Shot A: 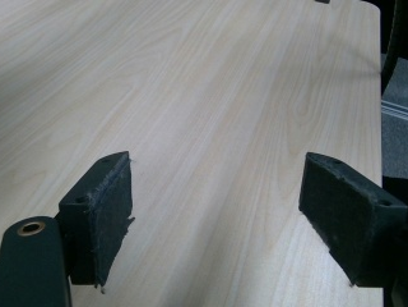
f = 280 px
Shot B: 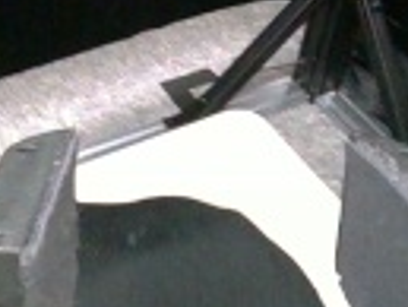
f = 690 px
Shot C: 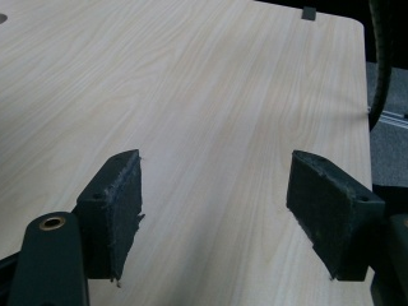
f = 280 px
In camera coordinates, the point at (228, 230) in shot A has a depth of 184 millimetres.
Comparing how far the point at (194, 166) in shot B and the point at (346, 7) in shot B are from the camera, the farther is the point at (346, 7) in shot B.
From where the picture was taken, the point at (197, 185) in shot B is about 519 millimetres away.
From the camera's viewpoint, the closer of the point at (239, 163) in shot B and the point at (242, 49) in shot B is the point at (239, 163) in shot B.
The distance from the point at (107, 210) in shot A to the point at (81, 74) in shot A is 239 millimetres.
